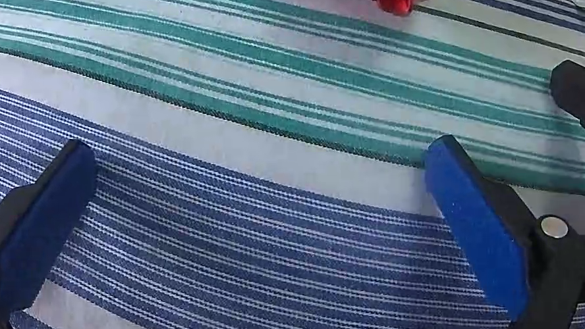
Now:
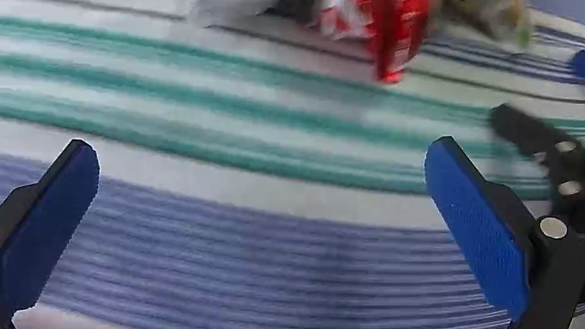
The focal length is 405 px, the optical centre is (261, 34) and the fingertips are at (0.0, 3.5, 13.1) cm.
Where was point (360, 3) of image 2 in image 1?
out of view
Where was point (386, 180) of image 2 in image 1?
[392, 145]
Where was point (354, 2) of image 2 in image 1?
out of view
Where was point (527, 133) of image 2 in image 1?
out of view
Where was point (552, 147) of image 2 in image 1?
out of view
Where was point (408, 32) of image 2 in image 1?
out of view
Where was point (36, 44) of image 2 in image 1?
out of view
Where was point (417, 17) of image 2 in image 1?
out of view
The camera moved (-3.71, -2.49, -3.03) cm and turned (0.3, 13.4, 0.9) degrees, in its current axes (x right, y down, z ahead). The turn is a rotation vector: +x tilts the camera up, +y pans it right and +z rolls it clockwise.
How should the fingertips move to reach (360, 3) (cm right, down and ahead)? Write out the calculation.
Match in image 1: out of view, so can't triangulate
Estimated depth ≈ 14.5 cm
Right of the camera = (x - centre x) * depth / focal length = (360 - 261) * 14.5 / 405 = 3.5 cm
Down from the camera = (y - centre y) * depth / focal length = (3 - 34) * 14.5 / 405 = -1.1 cm
Offset = (right, down, depth) - fingertips = (3.5, -1.1, 14.5) - (0.0, 3.5, 13.1) = (3.5, -4.6, 1.4) cm
Is that point where the fingertips would close? no
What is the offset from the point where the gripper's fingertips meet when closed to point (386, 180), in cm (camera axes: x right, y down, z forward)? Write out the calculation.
Match in image 1: (392, 145)
Lens distortion: significant, but it mostly cancels in the depth
Without the rotation = (392, 145) rotated by (-0.3, -13.4, -0.9) degrees = (295, 141)
Shift in x = 295 - 386 = -91 px
Pixels from centre = 295 - 261 = 34 px
Depth = (focal length * move right - pixels from centre * move ahead) / shift = (405 * (-3.71) - 34 * (-3.03)) / (-91) = (-1502.55 - (-103.02)) / (-91) = -1399.53 / (-91) = 15.4 cm
Right of the camera ≈ 5.2 cm
Down from the camera ≈ 6.0 cm
Offset = (right, down, depth) - fingertips = (5.2, 6.0, 15.4) - (0.0, 3.5, 13.1) = (5.2, 2.5, 2.3) cm
Is that point where the fingertips would close? no
